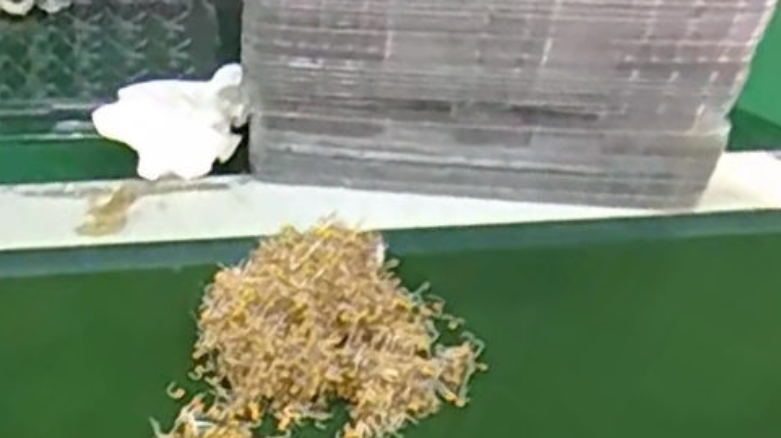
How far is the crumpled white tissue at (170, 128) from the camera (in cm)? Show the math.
Opposite edges: (90, 117), (249, 117)
Actual size ≈ 9.0 cm
Size in the image = 249 − 90 = 159 px
Focal length ≈ 1020 px
Distance = focal length × actual size / size in the image = 1020 × 9.0 / 159 = 57.7 cm
